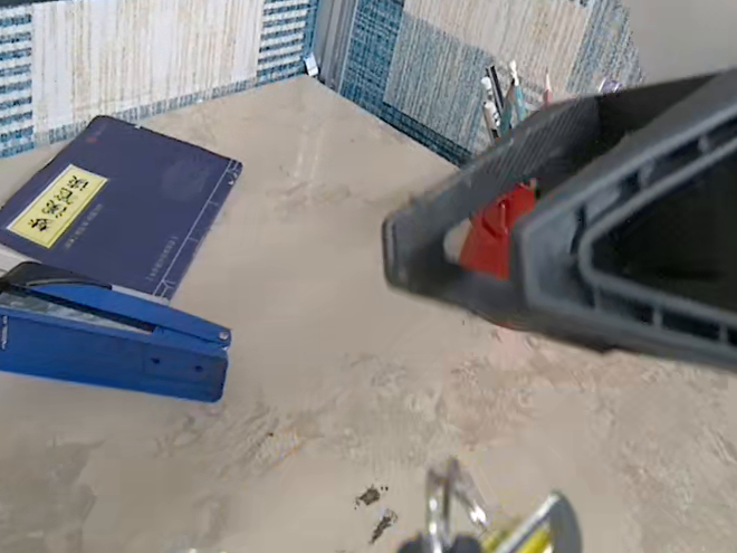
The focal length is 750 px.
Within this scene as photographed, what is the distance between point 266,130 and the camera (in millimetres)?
755

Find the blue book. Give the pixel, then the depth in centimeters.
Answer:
(162, 189), 61.6 centimeters

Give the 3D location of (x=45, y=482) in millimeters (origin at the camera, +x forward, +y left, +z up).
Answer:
(428, 163, -94)

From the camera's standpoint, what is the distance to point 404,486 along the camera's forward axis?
1.534ft

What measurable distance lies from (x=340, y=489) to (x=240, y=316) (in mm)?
144

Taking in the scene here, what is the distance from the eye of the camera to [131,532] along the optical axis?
41.6cm

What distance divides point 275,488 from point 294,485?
0.035 feet

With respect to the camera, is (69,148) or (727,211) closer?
(727,211)

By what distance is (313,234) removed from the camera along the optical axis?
63.6 centimetres

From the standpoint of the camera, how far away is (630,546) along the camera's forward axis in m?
0.47

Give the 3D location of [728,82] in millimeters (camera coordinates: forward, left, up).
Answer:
(150, -77, 39)

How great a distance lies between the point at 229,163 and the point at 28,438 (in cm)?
29.1

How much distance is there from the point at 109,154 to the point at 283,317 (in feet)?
0.67

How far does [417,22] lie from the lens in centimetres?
82.0

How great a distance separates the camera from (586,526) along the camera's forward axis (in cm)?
47.3

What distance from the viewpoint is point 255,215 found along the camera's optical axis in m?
0.64
